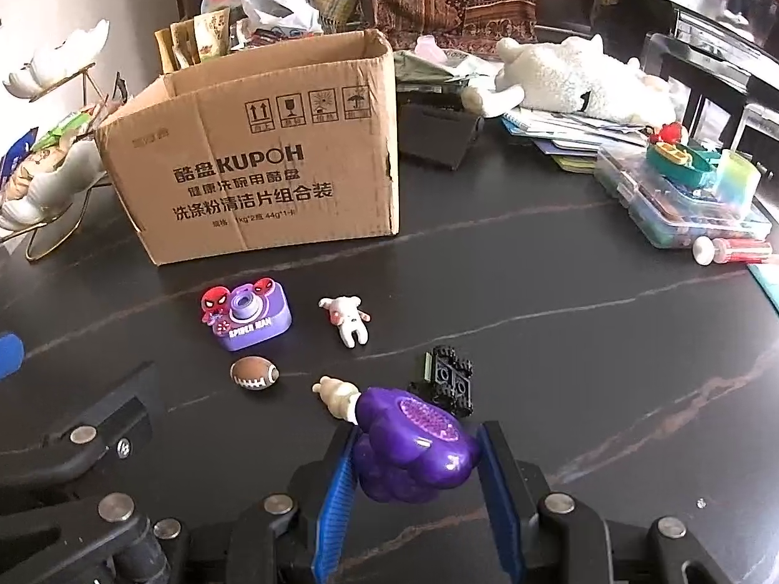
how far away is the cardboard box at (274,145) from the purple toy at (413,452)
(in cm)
Somewhere around 22.9 cm.

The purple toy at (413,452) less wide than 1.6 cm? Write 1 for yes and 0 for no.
0

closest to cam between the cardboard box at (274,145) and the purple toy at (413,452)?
The purple toy is closer to the camera.

